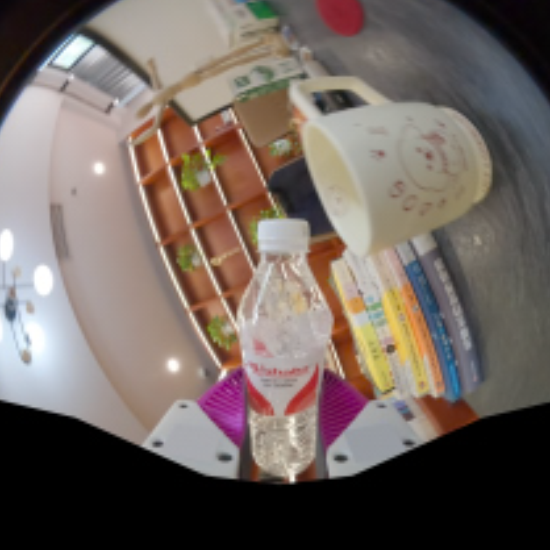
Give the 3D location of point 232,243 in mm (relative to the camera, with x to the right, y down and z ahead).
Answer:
(-443, -332, 2381)

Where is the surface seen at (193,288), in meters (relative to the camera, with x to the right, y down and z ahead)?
(-0.924, 0.147, 2.496)

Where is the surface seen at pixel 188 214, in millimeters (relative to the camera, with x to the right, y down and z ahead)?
(-917, -637, 2252)

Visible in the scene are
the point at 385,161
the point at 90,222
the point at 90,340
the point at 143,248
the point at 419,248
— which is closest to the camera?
the point at 385,161

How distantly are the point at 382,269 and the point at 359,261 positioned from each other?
0.040m

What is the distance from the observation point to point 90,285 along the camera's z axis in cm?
143.2

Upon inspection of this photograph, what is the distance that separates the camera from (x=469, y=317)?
16.7 centimetres

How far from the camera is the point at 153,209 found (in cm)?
233.2

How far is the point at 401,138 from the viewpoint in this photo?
3.08 inches

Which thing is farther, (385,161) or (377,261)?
(377,261)

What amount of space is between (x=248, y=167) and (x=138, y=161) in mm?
1462

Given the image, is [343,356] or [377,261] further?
[343,356]

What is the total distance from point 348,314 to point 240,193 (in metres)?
2.179

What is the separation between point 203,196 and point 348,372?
232.6 centimetres

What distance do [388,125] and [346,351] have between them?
252.3cm

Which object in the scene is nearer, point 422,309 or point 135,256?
point 422,309

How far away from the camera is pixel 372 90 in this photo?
0.357 feet

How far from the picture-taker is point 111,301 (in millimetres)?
1617

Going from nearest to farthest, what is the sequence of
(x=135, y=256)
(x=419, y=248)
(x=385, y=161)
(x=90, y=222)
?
(x=385, y=161)
(x=419, y=248)
(x=90, y=222)
(x=135, y=256)

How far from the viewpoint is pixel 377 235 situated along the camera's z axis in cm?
9.8

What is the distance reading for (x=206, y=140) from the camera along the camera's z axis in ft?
6.594

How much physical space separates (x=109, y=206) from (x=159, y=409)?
2036 mm

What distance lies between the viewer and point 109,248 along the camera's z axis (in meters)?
1.744
